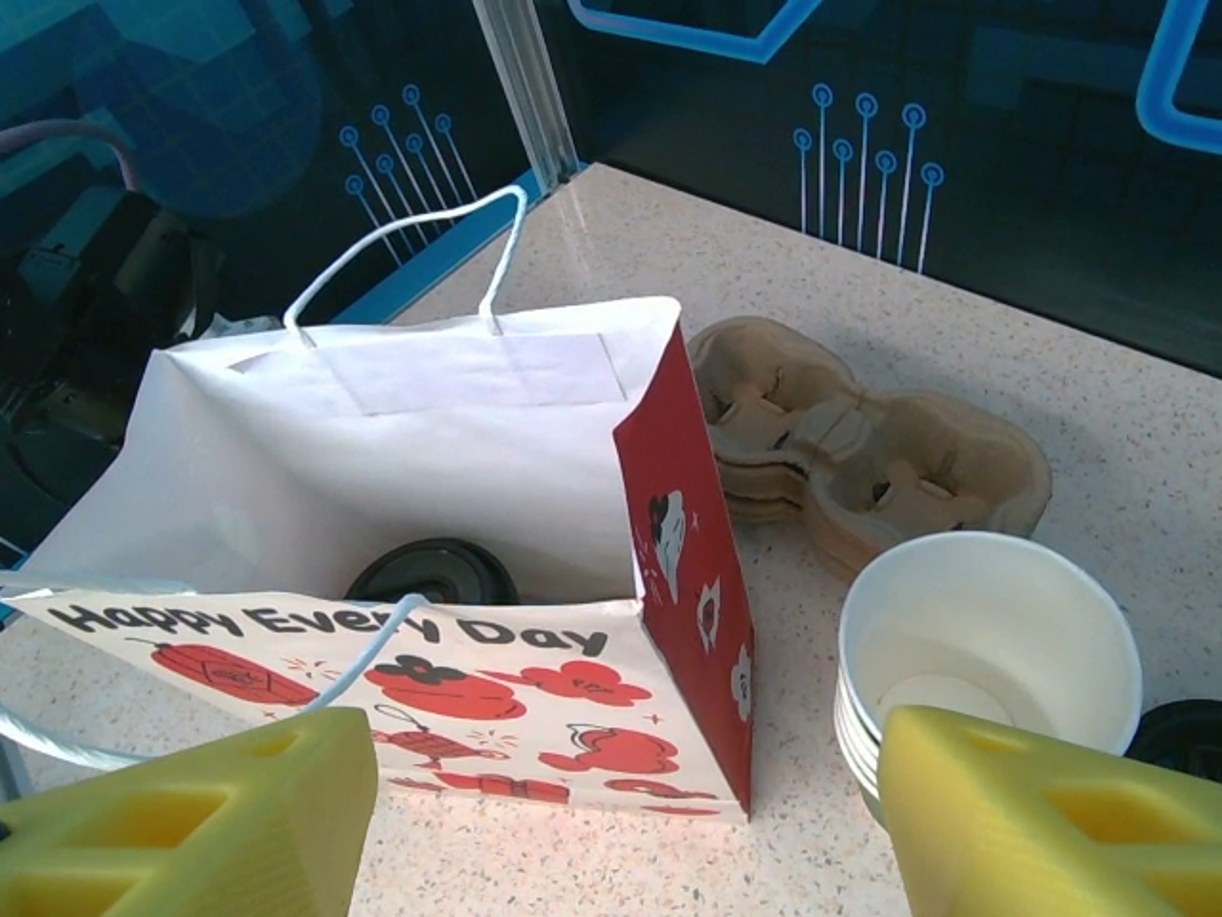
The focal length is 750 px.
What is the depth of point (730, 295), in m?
0.62
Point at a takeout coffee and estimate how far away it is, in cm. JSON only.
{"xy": [436, 570], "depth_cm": 36.6}
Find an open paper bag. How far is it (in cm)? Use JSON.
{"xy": [384, 480], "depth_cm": 35.6}
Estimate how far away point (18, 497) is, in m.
0.62
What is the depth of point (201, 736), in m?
0.49
